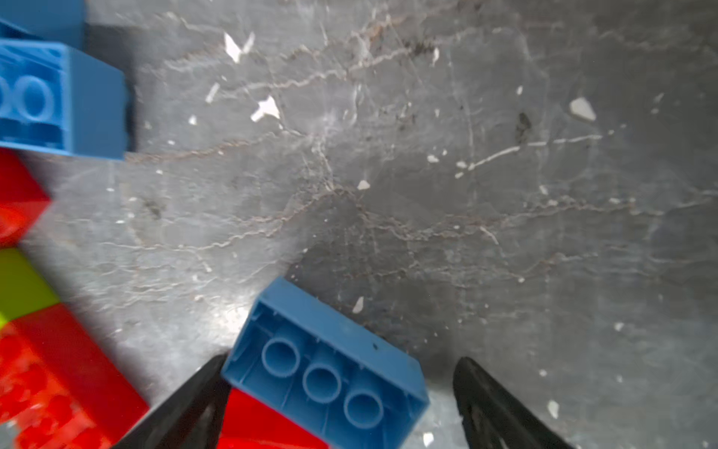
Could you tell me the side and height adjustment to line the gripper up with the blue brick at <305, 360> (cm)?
1.2 cm left, then 1.0 cm up
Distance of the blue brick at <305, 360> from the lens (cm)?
8.6 cm
